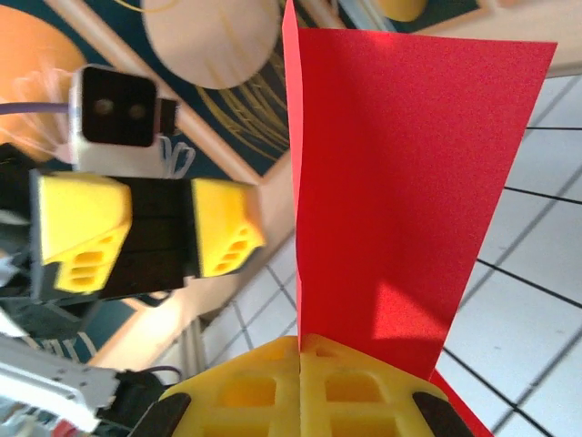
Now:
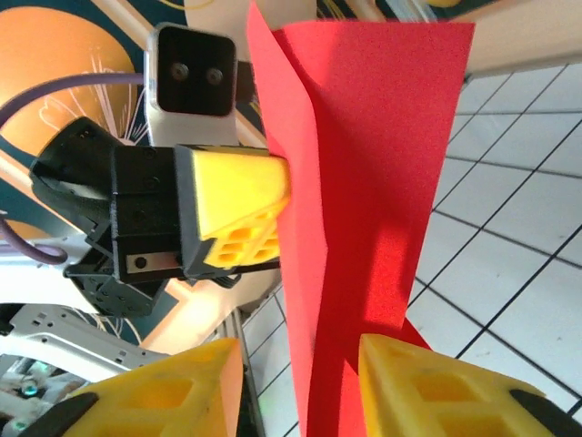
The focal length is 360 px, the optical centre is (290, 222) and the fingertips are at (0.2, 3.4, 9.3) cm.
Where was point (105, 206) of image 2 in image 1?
[25, 230]
